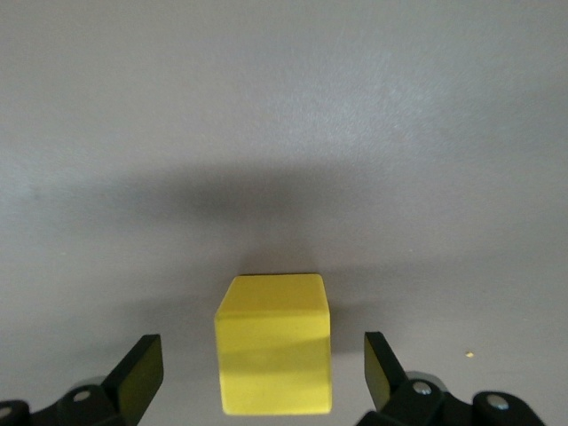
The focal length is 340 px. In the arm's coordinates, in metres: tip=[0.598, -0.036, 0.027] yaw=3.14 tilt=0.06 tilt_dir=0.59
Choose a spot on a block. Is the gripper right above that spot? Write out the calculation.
Block: at (272, 317)
Where the gripper would land: (263, 339)
Error right in the picture ~ 0.006 m
Error up in the picture ~ 0.018 m
Picture right, in the arm's axes = (cos(yaw), sin(yaw)) = (cos(3.14), sin(3.14)) = (-1.000, 0.002)
Picture up, in the arm's axes = (-sin(yaw), cos(yaw)) = (-0.002, -1.000)
Move = error right * picture right + error up * picture up = 0.006 * (-1.000, 0.002) + 0.018 * (-0.002, -1.000) = (-0.006, -0.018) m
New position = tip + move = (0.598, -0.036) + (-0.006, -0.018) = (0.592, -0.054) m
Length of the move = sqrt((-0.006)**2 + (-0.018)**2) = 0.019 m
Lined up (within 0.02 m)? 0.019 < 0.02, so yes
